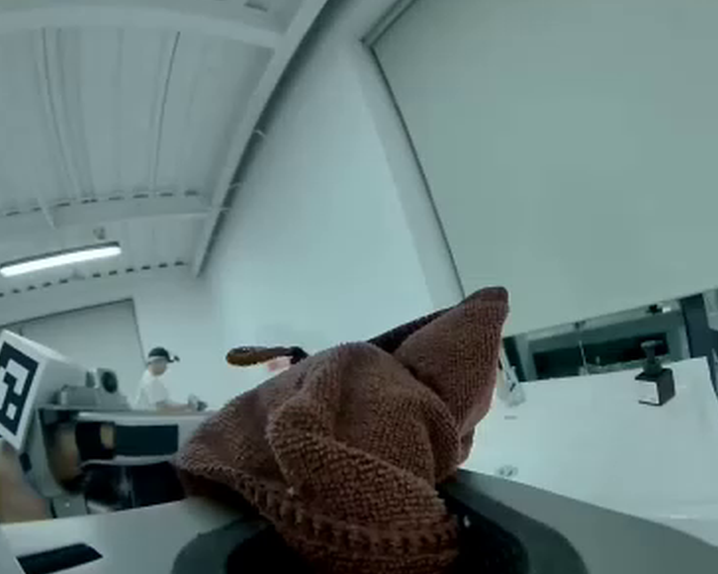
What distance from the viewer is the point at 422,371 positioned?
91 millimetres

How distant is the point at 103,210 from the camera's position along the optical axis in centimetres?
234.4

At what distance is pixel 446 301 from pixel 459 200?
0.396 meters

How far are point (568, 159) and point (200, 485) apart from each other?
1085 mm

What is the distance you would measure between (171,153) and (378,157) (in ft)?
6.645

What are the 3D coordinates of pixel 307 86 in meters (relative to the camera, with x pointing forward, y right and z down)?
(1.556, -0.298, -1.148)

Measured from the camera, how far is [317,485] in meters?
0.062

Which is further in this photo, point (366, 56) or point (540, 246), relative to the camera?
point (366, 56)

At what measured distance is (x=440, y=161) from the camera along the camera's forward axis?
45.56 inches

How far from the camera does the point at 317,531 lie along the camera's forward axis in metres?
0.060

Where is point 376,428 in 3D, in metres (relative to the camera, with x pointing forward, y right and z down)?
(0.071, 0.004, 0.036)

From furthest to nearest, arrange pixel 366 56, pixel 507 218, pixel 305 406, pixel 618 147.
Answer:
pixel 366 56, pixel 507 218, pixel 618 147, pixel 305 406

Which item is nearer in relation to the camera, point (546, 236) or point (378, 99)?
point (546, 236)

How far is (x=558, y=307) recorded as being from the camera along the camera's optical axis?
850 millimetres

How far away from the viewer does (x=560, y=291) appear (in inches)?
33.18

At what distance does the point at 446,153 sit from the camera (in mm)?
1129

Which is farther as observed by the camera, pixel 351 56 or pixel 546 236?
pixel 351 56

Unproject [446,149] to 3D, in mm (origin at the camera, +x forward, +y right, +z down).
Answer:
(1127, 341, -556)

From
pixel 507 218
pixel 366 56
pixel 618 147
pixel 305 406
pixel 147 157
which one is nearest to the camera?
pixel 305 406

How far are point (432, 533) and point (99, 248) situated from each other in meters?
3.479

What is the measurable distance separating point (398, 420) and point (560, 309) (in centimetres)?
100.3

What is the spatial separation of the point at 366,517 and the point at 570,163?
1.057 meters

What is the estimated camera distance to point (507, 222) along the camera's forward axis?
3.178ft
